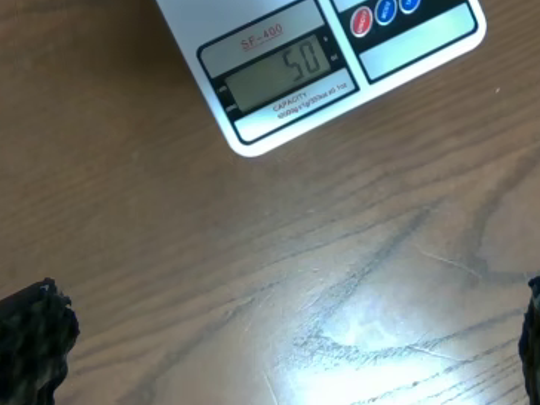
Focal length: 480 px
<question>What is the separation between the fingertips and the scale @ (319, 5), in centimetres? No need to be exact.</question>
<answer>19 cm, roughly.</answer>
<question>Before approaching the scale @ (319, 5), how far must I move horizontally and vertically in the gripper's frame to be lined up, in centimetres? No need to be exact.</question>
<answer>Shift 1 cm to the right and 3 cm up.</answer>
